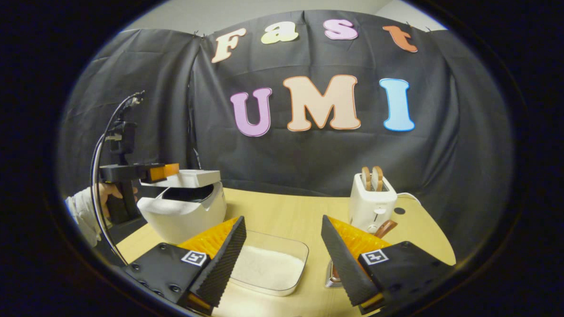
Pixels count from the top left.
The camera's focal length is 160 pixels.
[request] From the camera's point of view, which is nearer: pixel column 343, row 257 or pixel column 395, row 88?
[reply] pixel column 343, row 257
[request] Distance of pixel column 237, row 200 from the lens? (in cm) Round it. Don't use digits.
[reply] sixty-nine centimetres
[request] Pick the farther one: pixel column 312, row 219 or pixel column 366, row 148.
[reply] pixel column 366, row 148
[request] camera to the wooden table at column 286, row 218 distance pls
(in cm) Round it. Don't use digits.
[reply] fifty-four centimetres
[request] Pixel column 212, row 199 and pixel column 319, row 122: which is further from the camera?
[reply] pixel column 319, row 122
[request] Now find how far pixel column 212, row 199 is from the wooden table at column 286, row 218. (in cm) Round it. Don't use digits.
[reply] twenty-nine centimetres
